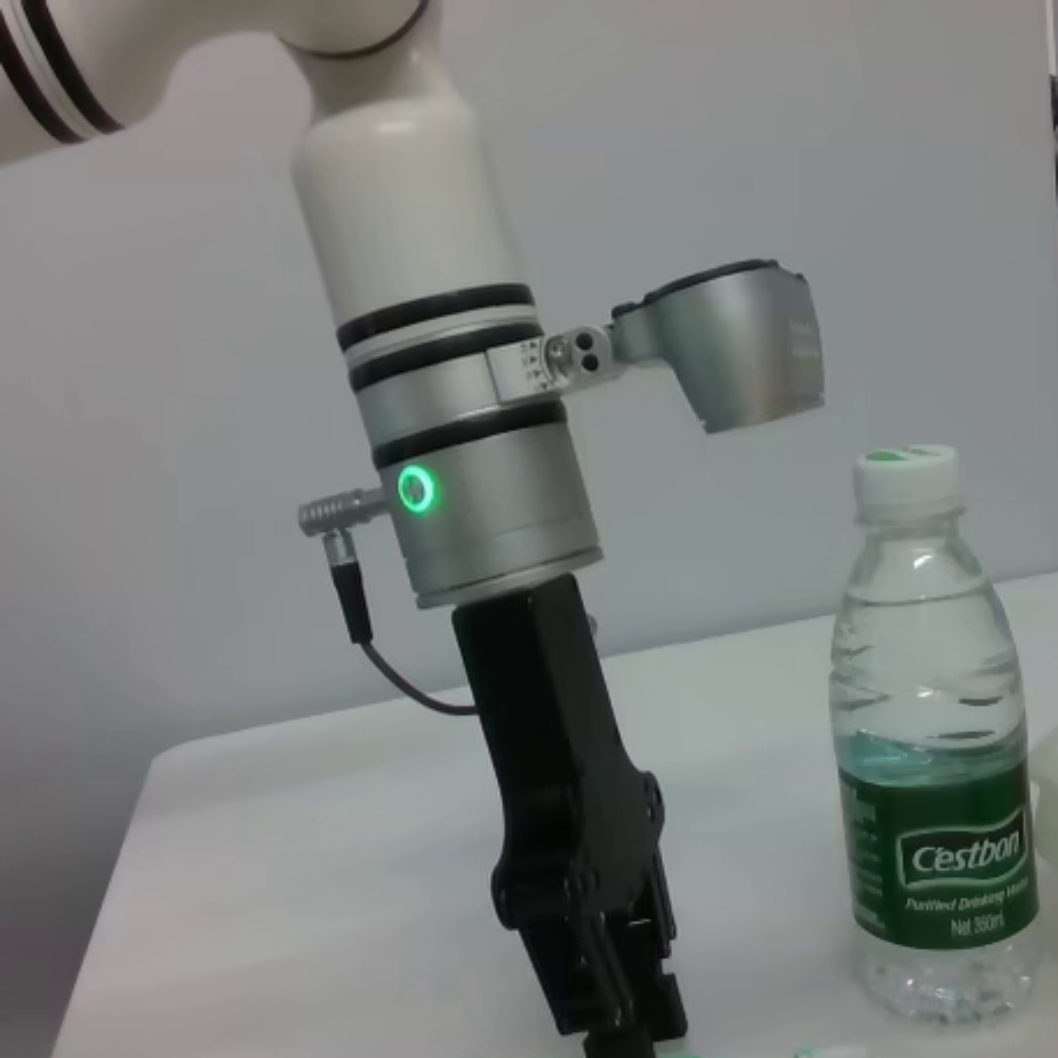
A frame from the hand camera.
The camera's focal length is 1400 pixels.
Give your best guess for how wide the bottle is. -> 5.7 cm
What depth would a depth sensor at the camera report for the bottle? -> 41.9 cm
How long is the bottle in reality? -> 18.1 cm
